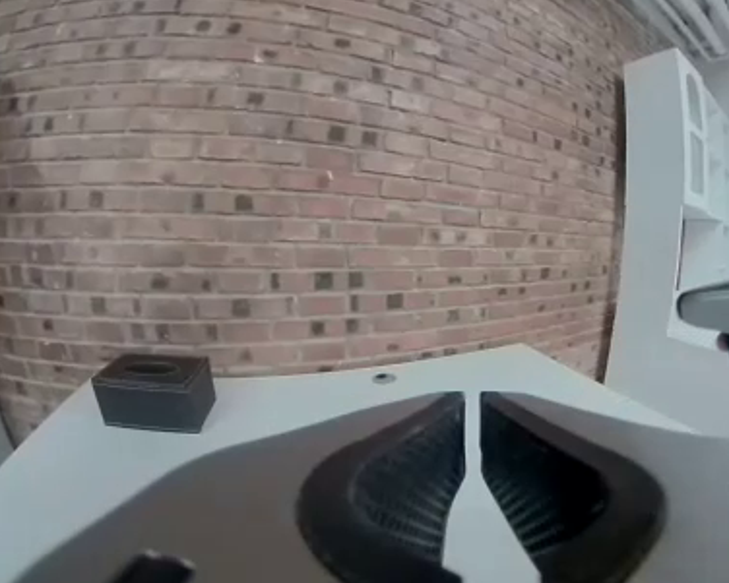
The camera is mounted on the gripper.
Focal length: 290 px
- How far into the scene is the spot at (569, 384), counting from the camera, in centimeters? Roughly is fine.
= 59
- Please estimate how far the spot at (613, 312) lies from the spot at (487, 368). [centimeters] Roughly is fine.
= 83
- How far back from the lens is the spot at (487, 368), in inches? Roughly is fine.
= 29
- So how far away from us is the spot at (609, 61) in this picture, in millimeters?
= 715
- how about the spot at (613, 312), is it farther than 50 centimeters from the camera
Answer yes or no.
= Yes.
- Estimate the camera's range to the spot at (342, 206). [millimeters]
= 704
